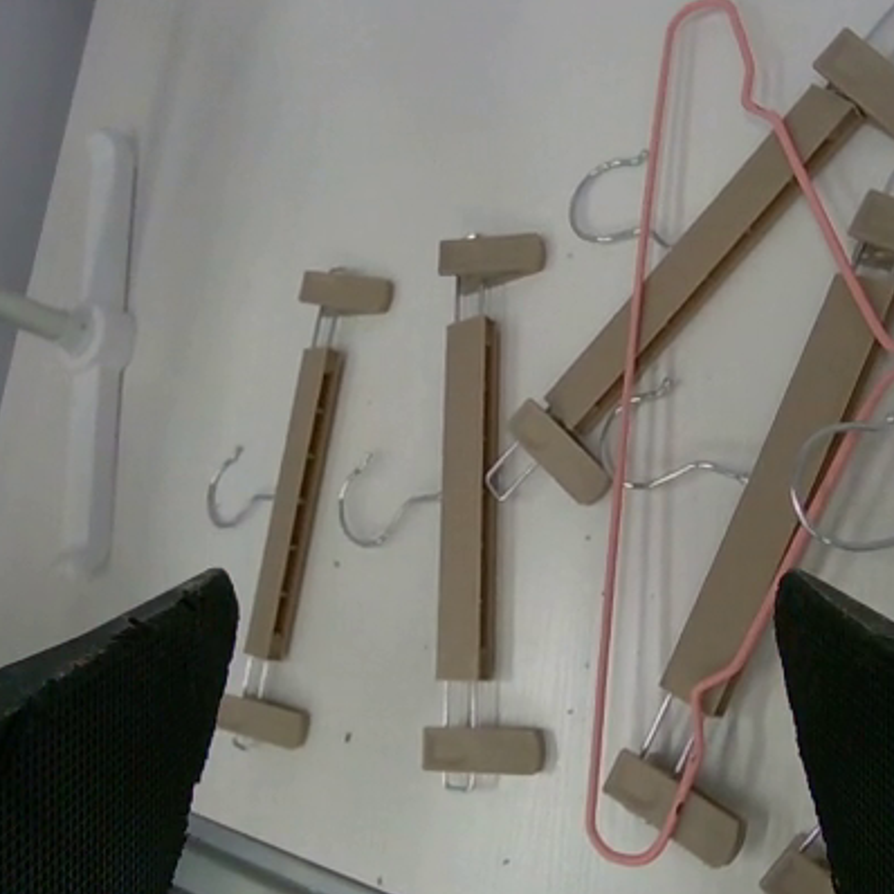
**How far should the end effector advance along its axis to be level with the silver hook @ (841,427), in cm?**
13.7

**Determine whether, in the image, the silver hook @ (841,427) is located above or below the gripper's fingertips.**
above

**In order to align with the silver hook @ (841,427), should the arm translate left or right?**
right

